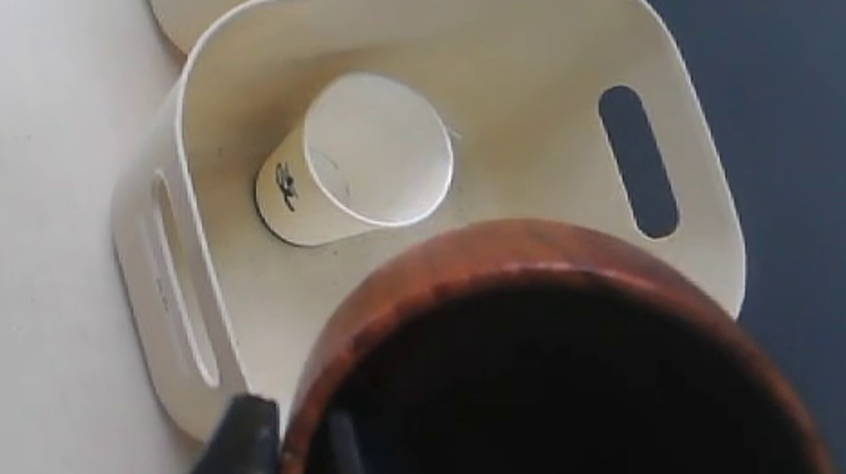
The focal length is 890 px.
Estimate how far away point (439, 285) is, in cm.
10.4
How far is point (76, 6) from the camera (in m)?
0.433
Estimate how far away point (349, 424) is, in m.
0.105
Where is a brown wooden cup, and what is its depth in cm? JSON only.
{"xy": [511, 260], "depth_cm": 10.5}
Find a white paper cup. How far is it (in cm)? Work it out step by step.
Position in the image: (354, 163)
Edges: (302, 245), (421, 96)
Size in the image = sqrt((421 - 302)^2 + (245 - 96)^2) = 191 px
True size: about 9.3 cm
Distance from the camera = focal length * true size / size in the image = 890 * 9.3 / 191 = 43.3 cm
